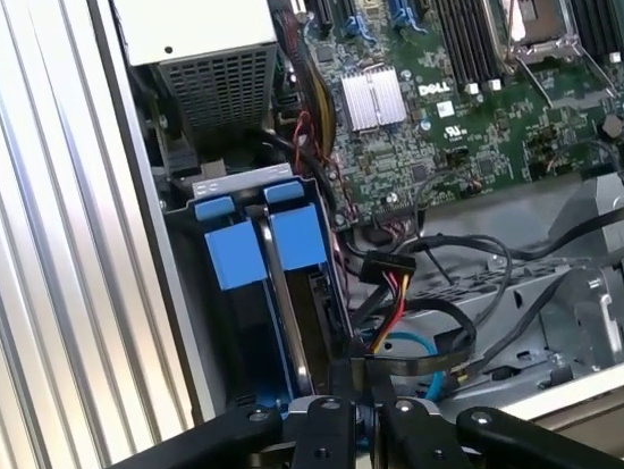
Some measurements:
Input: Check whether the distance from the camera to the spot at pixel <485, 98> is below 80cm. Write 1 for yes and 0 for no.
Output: 1
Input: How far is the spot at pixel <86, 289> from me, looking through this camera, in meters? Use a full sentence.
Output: The distance from the camera to the spot at pixel <86, 289> is 0.343m.
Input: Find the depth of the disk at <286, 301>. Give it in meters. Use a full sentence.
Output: From the viewpoint of this photo, the disk at <286, 301> is 0.207m away.
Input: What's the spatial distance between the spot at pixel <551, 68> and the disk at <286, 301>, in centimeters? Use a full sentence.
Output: The segment joining the spot at pixel <551, 68> and the disk at <286, 301> has a length of 32.9cm.
